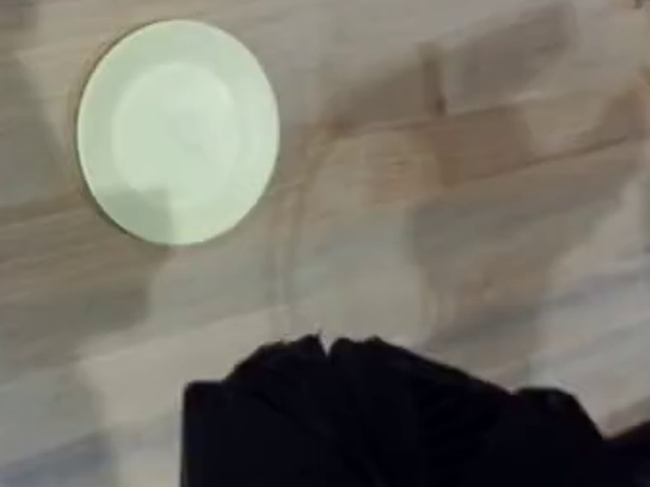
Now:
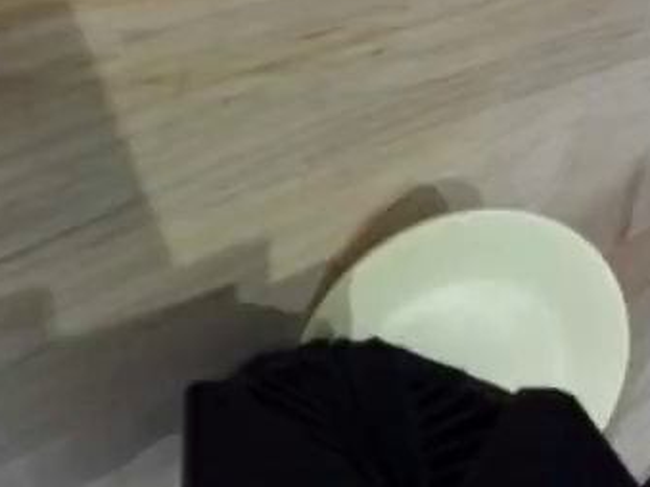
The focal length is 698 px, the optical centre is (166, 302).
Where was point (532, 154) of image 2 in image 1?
[285, 20]
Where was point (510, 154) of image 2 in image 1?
[262, 17]
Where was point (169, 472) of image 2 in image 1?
[15, 175]
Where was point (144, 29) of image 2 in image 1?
out of view
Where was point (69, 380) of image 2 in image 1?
out of view
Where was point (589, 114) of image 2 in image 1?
out of view
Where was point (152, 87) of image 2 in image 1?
out of view
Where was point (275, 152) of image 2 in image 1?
out of view
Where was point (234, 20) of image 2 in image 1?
out of view
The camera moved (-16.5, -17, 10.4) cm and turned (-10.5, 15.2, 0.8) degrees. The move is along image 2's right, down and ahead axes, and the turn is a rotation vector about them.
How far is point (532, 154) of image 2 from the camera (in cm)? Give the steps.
In image 1: (285, 20)
Lens distortion: small
Corrected for the turn = (285, 20) rotated by (10.5, -15.2, -0.8) degrees = (95, -140)
Parallax in x = 95 - 532 = -437 px
Pixels from centre = 95 - 166 = -71 px
Depth = (focal length * move right - pixels from centre * move ahead) / parallax = (698 * (-16.5) - (-71) * 10.4) / (-437) = (-11517 - (-738.4)) / (-437) = -10778.6 / (-437) = 24.7 cm
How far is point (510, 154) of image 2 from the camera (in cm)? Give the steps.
In image 1: (262, 17)
Lens distortion: small
Corrected for the turn = (262, 17) rotated by (10.5, -15.2, -0.8) degrees = (70, -147)
Parallax in x = 70 - 510 = -440 px
Pixels from centre = 70 - 166 = -96 px
Depth = (focal length * move right - pixels from centre * move ahead) / parallax = (698 * (-16.5) - (-96) * 10.4) / (-440) = (-11517 - (-998.4)) / (-440) = -10518.6 / (-440) = 23.9 cm
